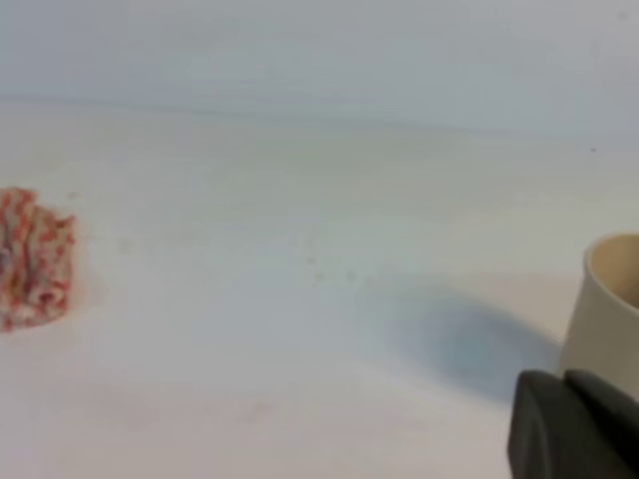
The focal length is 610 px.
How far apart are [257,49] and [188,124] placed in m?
0.09

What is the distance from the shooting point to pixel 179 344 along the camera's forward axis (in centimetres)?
34.6

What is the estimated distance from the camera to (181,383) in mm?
324

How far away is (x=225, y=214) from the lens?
45.4 cm

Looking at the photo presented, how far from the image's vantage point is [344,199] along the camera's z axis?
0.48 metres

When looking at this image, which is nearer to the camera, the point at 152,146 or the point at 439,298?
the point at 439,298

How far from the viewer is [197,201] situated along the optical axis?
46.5cm

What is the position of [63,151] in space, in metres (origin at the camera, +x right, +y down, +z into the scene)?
(-0.204, -0.089, 0.511)

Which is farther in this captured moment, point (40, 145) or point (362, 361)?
point (40, 145)

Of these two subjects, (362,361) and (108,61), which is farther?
(108,61)

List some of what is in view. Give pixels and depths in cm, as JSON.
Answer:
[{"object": "beige paper cup", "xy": [611, 300], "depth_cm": 26.4}, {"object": "rag", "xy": [32, 257], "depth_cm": 36.2}]

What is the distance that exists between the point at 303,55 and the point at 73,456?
39.5cm

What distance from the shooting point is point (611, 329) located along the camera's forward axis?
10.61 inches

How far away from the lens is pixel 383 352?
352 millimetres

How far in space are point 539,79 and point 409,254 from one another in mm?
247

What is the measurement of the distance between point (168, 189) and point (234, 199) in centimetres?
5.3

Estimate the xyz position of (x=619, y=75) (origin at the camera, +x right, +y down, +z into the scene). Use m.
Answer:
(0.280, -0.164, 0.551)

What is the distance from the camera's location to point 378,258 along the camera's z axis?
42.2 centimetres
